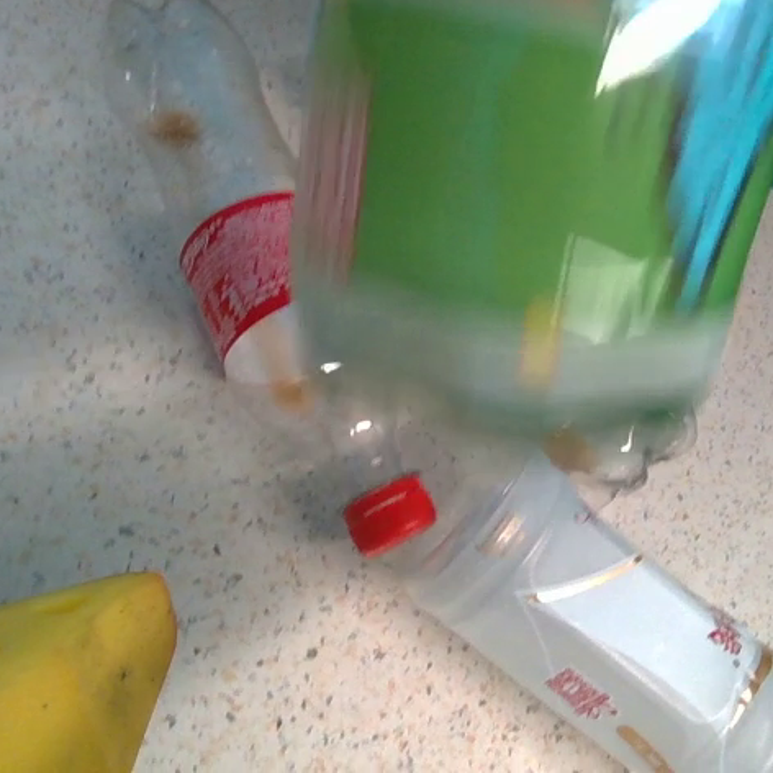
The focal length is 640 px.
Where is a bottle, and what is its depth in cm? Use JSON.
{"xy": [652, 670], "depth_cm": 20.3}
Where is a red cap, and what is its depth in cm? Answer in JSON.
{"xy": [393, 511], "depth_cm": 20.0}
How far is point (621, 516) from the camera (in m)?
0.309
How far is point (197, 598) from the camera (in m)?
0.209
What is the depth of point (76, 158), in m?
0.267
